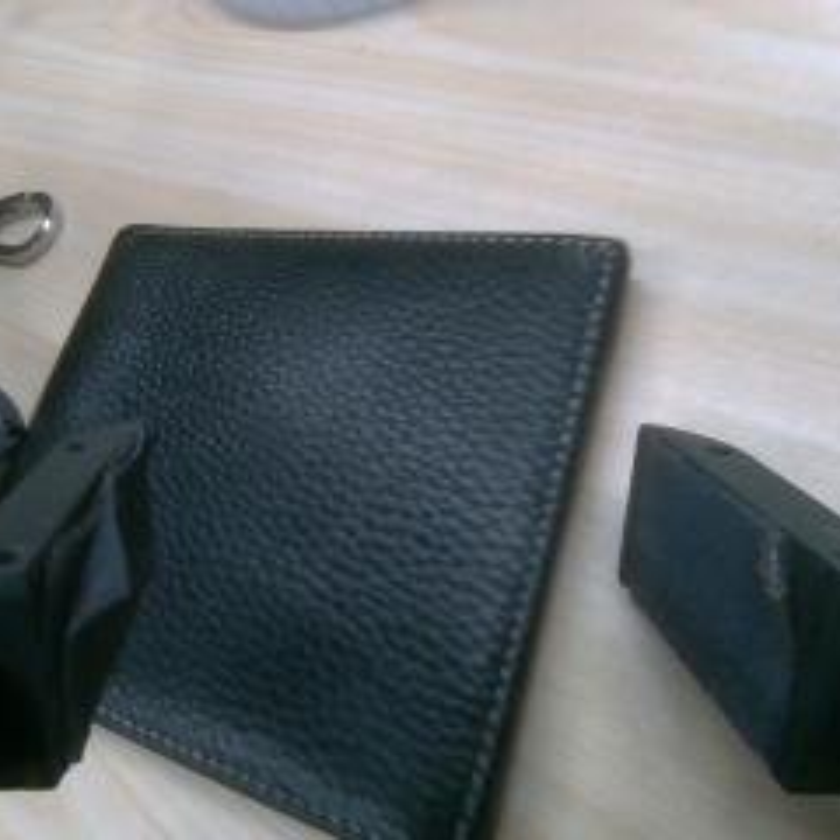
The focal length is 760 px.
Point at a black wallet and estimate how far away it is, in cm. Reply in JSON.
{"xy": [351, 372], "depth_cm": 13.6}
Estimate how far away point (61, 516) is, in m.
0.073
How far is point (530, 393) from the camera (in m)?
0.120
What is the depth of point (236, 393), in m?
0.146
